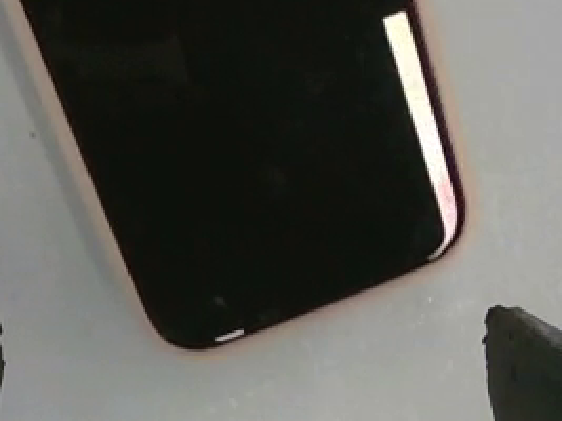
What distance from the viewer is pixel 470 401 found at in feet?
0.640

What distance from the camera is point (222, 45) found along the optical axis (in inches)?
5.89

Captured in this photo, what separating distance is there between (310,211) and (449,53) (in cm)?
4.5

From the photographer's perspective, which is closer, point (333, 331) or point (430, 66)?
point (430, 66)

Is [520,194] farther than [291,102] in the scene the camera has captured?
Yes

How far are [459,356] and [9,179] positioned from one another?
107 mm

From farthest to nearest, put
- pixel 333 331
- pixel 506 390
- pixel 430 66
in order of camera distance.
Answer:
1. pixel 333 331
2. pixel 430 66
3. pixel 506 390

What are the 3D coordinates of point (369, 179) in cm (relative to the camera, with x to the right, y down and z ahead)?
(1.7, -0.6, 16.3)

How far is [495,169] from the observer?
0.181 metres

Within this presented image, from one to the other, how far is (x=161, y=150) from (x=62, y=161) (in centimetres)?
2.1

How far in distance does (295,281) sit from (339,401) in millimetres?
38

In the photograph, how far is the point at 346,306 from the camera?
18.1 centimetres

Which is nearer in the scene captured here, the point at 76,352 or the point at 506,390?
the point at 506,390

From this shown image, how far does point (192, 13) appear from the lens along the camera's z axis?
14.7 centimetres

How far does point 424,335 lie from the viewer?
187mm

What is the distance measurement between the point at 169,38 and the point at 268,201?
0.036 metres

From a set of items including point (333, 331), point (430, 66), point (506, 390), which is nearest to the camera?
point (506, 390)

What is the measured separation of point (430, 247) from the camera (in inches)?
6.69

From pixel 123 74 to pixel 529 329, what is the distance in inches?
3.21

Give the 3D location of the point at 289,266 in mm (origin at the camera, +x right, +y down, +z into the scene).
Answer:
(2, 11, 164)

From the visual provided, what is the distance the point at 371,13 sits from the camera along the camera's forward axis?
0.507ft

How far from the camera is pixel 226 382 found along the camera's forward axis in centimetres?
17.9

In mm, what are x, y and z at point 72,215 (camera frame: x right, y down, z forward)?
(-41, 1, 162)
